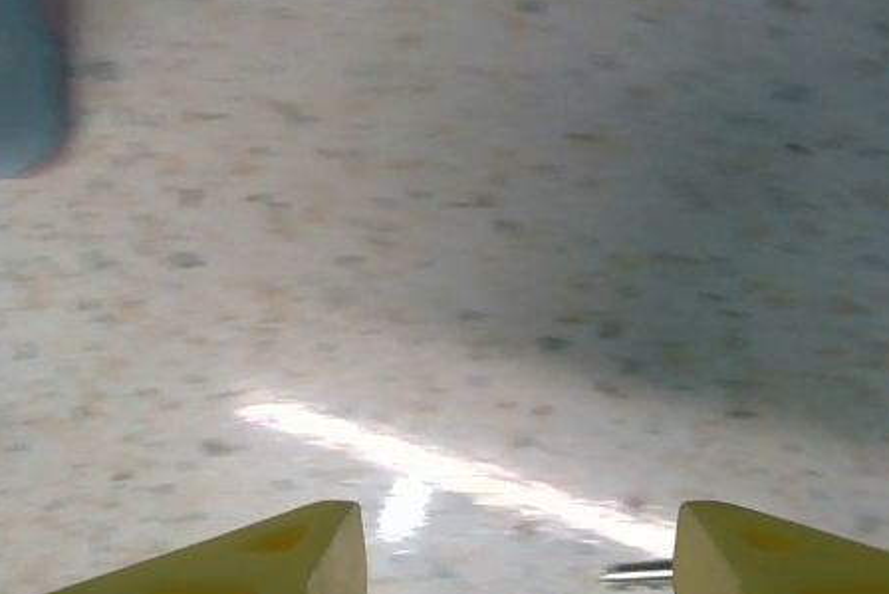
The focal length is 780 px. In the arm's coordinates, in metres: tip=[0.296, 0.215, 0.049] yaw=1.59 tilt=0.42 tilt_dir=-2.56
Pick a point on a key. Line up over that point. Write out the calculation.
Key: pixel (635, 571)
Where the gripper would land: (571, 428)
Error right in the image ≈ 0.011 m
Error up in the image ≈ -0.025 m
Image right, in the arm's axes = (cos(yaw), sin(yaw)) = (cos(1.59), sin(1.59)) = (-0.019, 1.000)
Image up, in the arm's axes = (-sin(yaw), cos(yaw)) = (-1.000, -0.019)
Move = error right × image right + error up × image up = 0.011 × (-0.019, 1.000) + (-0.025) × (-1.000, -0.019) = (0.025, 0.011) m
Target = tip + move = (0.296, 0.215) + (0.025, 0.011) = (0.321, 0.226) m
Length of the move = √(0.025² + 0.011²) = 0.027 m
Lined up before the move (within 0.02 m)? 0.027 ≥ 0.02, so no
